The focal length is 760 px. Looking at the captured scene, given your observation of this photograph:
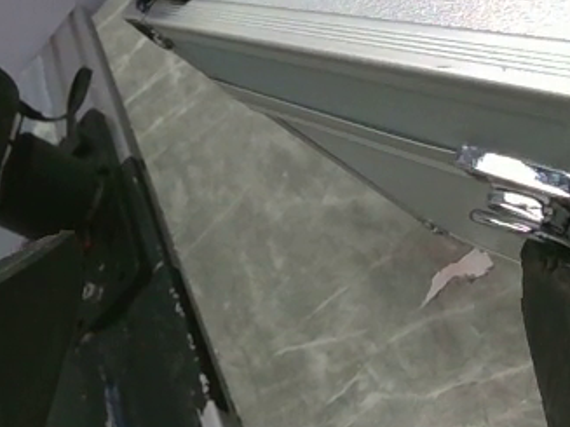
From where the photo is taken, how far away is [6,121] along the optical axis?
447mm

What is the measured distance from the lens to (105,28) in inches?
26.41

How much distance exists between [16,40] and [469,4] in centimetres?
69.9

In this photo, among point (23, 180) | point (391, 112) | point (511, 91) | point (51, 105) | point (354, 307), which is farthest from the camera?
point (51, 105)

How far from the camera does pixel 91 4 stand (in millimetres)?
726

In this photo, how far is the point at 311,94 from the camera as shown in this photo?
0.575 feet

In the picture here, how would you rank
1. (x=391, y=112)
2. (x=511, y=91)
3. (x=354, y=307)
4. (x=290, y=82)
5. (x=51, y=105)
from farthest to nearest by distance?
(x=51, y=105), (x=354, y=307), (x=290, y=82), (x=391, y=112), (x=511, y=91)

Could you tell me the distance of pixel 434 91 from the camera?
0.123 metres

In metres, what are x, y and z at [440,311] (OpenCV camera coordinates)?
(0.061, 0.038, 0.296)

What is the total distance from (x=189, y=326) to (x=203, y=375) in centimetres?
3.3

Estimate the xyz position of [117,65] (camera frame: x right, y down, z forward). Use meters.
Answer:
(-0.136, -0.121, 0.618)

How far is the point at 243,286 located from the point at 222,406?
2.34 inches

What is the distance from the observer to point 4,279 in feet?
0.394

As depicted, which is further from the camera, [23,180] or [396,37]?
[23,180]

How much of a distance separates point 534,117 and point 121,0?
24.23 inches

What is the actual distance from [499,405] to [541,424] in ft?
0.055

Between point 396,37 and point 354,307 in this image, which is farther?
point 354,307

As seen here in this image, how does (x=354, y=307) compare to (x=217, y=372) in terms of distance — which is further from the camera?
(x=217, y=372)

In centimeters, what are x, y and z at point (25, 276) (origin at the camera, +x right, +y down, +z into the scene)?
(-4.2, 1.0, 12.7)

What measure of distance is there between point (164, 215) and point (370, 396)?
0.690ft

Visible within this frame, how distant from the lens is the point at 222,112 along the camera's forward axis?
1.544ft

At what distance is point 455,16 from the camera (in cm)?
11.6

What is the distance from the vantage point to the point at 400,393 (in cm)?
29.4
